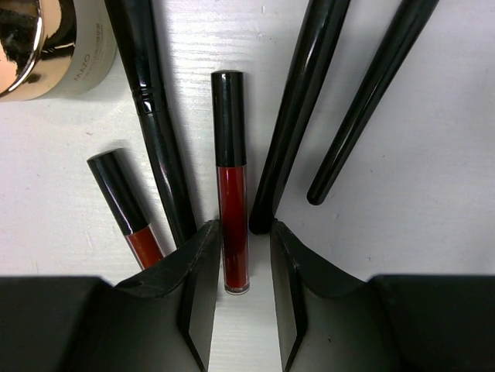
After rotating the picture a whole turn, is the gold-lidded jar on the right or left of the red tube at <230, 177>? left
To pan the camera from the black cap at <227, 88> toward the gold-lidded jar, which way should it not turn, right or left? right
